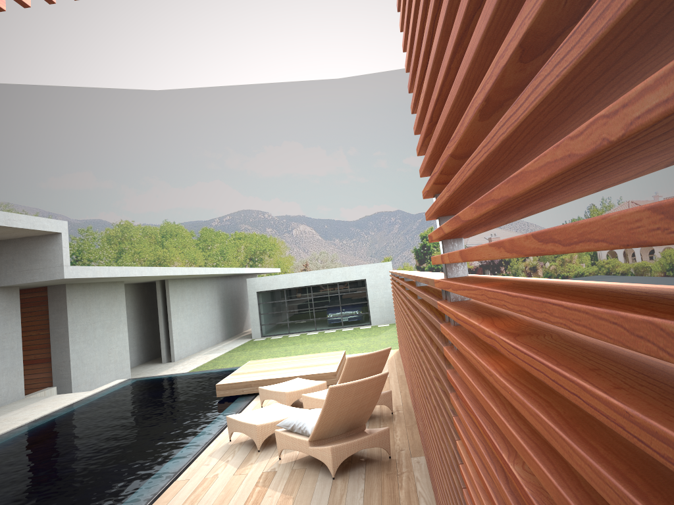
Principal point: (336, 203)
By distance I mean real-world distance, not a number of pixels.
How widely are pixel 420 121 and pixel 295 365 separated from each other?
916 cm

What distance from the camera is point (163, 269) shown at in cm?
1691

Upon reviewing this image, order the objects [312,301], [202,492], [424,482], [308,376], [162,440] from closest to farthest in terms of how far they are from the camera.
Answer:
[424,482], [202,492], [162,440], [308,376], [312,301]

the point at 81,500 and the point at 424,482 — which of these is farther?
the point at 81,500

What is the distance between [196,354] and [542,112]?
23.7 meters

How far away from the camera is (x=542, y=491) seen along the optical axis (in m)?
0.98

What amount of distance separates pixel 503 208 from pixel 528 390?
0.31 metres

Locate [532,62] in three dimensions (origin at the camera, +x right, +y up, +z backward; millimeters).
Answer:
(263, 190, -782)

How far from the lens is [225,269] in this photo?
23684mm

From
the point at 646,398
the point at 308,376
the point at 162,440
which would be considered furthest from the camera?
the point at 308,376

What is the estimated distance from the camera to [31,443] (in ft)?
26.3

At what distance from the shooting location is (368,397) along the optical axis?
18.2 feet

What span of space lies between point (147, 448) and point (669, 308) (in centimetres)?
759

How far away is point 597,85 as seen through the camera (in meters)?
0.61

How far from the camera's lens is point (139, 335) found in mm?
21713

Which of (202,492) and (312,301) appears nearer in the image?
(202,492)

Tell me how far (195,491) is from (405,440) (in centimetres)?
215

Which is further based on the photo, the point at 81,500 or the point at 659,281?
the point at 659,281

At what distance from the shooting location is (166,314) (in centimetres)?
2168

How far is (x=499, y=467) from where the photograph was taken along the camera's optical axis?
1356 millimetres

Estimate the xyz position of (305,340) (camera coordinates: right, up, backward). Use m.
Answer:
(-1.26, -5.51, -23.44)

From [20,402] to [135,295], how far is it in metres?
10.3

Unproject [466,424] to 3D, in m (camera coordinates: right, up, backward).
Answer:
(0.39, -0.67, -1.76)
